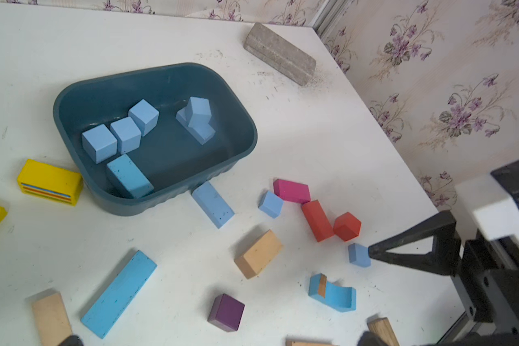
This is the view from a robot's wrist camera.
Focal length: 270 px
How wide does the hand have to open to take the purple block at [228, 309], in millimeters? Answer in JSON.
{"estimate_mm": 35}
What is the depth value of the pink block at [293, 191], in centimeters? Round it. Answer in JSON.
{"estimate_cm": 45}
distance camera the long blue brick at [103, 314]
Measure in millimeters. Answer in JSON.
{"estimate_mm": 280}
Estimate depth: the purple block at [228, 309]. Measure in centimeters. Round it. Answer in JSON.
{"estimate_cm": 31}
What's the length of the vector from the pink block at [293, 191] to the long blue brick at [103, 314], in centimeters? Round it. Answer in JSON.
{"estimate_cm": 31}
